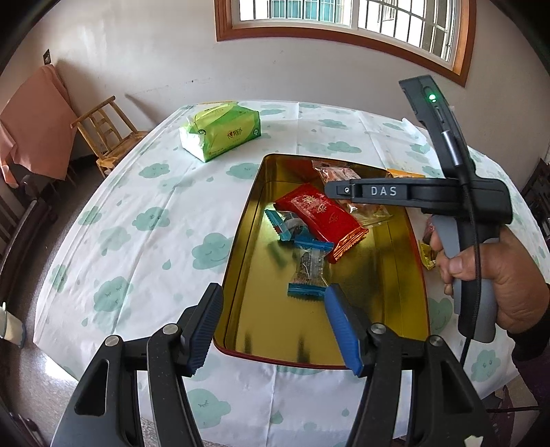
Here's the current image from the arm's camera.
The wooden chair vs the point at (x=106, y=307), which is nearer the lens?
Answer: The point at (x=106, y=307).
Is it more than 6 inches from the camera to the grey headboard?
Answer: No grey headboard visible.
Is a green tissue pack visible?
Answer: Yes.
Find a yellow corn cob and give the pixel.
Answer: Not in the image.
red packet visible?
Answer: Yes.
